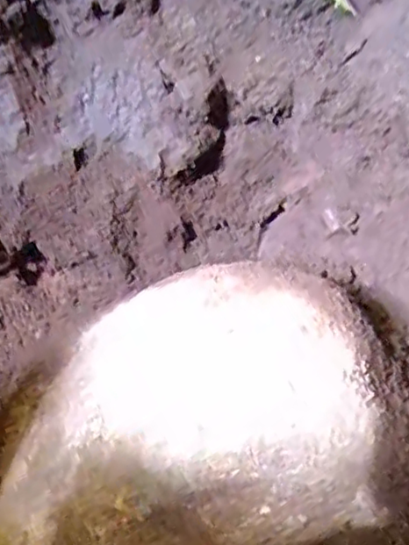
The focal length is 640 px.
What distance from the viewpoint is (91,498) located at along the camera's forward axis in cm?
40.4

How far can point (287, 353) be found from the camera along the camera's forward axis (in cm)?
40.6

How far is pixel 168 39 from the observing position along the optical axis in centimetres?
51.4

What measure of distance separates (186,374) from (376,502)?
0.145 meters

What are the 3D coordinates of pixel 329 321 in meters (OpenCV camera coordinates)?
(0.082, 0.033, 0.425)

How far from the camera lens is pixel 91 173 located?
0.535 meters

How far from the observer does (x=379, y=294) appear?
0.539 meters

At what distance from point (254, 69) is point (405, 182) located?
145mm

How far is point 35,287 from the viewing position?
618mm

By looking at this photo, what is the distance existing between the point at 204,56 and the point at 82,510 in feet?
1.139

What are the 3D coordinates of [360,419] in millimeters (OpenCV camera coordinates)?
(97, 92, 401)

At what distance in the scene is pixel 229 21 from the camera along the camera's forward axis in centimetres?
52.1

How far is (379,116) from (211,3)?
0.160 metres

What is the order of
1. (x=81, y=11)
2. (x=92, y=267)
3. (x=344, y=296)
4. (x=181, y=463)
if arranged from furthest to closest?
(x=92, y=267) → (x=81, y=11) → (x=344, y=296) → (x=181, y=463)

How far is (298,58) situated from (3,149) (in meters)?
0.248

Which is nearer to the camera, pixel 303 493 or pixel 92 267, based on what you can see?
pixel 303 493

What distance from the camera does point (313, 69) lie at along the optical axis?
0.517 m

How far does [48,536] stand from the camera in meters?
0.431

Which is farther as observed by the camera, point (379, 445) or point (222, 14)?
point (222, 14)

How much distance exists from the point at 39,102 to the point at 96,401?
0.817 feet

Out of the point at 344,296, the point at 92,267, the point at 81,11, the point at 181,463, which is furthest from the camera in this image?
the point at 92,267

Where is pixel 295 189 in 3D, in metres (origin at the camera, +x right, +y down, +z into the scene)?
(0.077, -0.070, 0.557)

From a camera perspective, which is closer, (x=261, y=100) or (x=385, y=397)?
(x=385, y=397)
